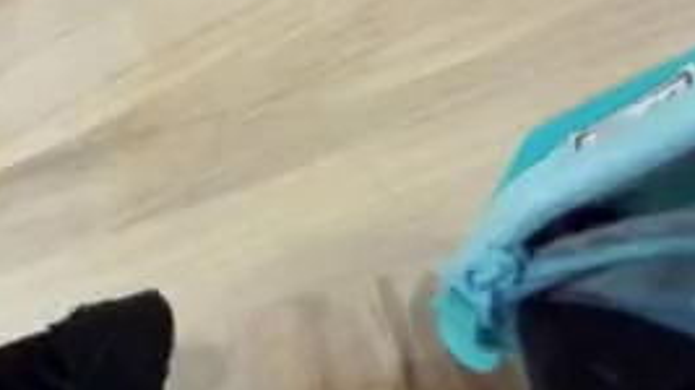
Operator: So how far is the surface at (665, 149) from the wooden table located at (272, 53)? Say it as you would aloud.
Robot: Eighteen centimetres.
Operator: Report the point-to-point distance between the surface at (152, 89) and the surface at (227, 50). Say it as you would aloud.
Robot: Four centimetres.
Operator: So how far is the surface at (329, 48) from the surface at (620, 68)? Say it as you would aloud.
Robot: Ten centimetres.
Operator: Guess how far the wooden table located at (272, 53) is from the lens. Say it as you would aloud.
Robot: Thirty-five centimetres.
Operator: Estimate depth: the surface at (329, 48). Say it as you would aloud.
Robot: Thirty-three centimetres.
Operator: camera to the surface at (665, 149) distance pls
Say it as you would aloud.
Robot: Twenty centimetres.
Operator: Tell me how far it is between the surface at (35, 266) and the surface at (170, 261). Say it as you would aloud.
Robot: Eight centimetres.
